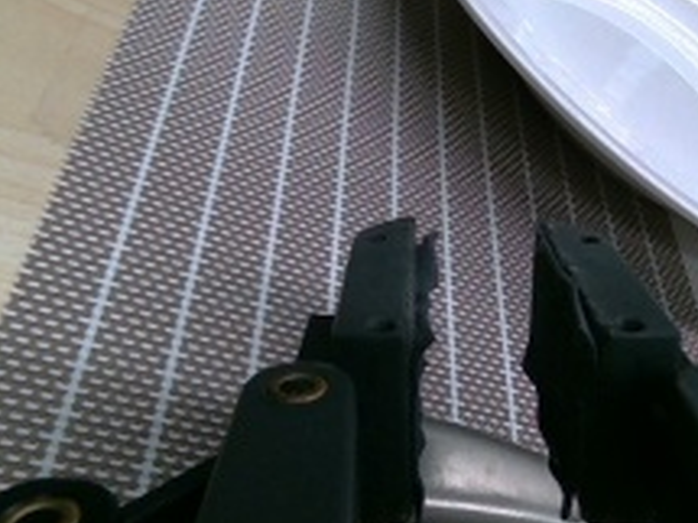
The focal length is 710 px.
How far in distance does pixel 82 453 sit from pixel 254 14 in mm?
114

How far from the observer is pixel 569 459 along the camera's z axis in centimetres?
8.2

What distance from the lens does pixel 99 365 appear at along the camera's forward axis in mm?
110

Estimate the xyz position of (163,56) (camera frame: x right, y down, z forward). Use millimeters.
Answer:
(-39, -44, 154)

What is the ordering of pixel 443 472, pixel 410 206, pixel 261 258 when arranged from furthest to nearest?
pixel 410 206 → pixel 261 258 → pixel 443 472

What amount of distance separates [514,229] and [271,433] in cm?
11.5

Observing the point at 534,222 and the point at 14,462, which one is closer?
the point at 14,462

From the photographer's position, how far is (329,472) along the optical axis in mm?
60

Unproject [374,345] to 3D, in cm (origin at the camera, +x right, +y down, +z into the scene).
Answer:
(0.3, 0.9, 7.4)

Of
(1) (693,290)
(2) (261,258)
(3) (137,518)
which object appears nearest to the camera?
(3) (137,518)

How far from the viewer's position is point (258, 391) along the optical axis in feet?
0.231

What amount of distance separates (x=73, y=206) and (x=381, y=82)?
0.086 metres

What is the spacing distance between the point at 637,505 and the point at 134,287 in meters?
0.083

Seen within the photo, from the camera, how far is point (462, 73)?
197mm

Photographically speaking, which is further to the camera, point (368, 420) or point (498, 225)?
point (498, 225)

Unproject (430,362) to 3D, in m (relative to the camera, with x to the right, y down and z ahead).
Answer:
(0.016, 0.019, 0.134)

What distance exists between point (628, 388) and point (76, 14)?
133 millimetres

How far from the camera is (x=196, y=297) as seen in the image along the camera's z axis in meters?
0.123

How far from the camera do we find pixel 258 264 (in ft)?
0.433

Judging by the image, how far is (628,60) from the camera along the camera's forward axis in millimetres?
237

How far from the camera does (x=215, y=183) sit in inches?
5.47

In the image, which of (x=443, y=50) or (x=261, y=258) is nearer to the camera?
(x=261, y=258)

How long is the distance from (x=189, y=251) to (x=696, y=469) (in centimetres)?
9.2
